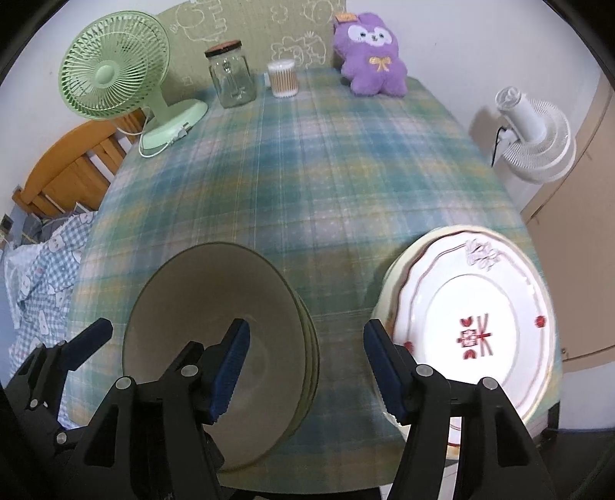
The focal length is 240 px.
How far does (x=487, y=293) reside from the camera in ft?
0.556

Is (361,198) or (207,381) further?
(361,198)

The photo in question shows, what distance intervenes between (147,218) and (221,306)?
0.789 ft

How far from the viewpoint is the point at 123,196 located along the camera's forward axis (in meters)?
0.318

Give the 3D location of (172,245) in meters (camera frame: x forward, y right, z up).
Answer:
(0.257, -0.164, 0.021)

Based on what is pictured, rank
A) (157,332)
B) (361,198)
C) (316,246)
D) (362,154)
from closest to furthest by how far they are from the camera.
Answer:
(157,332)
(316,246)
(361,198)
(362,154)

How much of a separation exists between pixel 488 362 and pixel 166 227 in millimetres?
388

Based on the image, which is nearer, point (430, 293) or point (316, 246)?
point (430, 293)

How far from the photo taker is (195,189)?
0.293 metres

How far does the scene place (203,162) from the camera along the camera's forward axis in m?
0.317

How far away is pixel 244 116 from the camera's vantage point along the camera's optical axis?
0.365 m

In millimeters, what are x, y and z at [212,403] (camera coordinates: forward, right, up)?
(63, -30, -45)

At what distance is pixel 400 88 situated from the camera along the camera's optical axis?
1.131ft

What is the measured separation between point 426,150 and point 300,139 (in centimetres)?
18.8

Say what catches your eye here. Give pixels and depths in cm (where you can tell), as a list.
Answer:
- cotton-swab tub [283, 79]: 34.5 cm
- bowls [215, 339]
- green fan [115, 69]
- glass jar [231, 77]
- plates [473, 331]: 16.0 cm
- purple plush [371, 54]

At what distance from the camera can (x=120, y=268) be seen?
0.832ft

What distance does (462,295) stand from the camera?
0.172 m

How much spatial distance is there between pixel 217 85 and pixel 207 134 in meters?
0.110
